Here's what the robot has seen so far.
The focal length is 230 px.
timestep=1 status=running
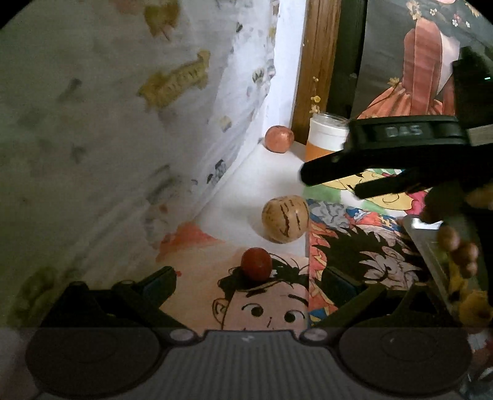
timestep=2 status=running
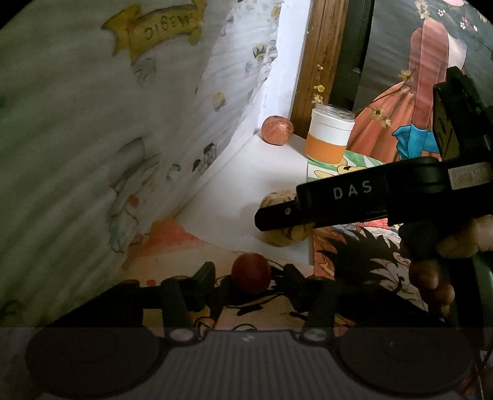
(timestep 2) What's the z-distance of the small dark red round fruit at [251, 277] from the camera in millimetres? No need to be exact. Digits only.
148
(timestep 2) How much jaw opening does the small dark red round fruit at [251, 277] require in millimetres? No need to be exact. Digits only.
28
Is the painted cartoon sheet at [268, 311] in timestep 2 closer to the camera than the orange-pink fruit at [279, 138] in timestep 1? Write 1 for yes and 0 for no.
1
